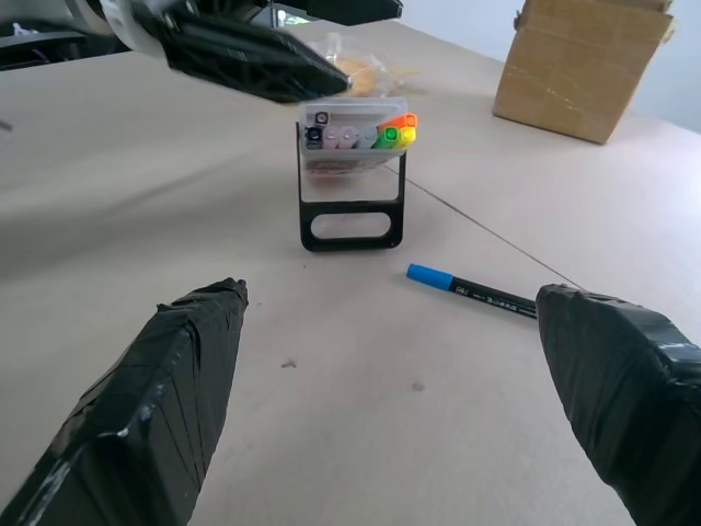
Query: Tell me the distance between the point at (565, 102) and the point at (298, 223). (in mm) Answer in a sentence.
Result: The point at (298, 223) lies at a distance from the point at (565, 102) of about 326mm.
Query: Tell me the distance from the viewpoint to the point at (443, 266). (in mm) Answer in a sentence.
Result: Along the camera's viewing axis, the point at (443, 266) is 303mm out.
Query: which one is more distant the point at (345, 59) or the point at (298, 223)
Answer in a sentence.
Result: Comparing the point at (345, 59) with the point at (298, 223), the object at greater depth is the point at (345, 59).
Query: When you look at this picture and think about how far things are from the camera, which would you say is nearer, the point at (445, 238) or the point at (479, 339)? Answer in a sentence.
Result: Checking the point at (445, 238) against the point at (479, 339), the one with less depth is the point at (479, 339).
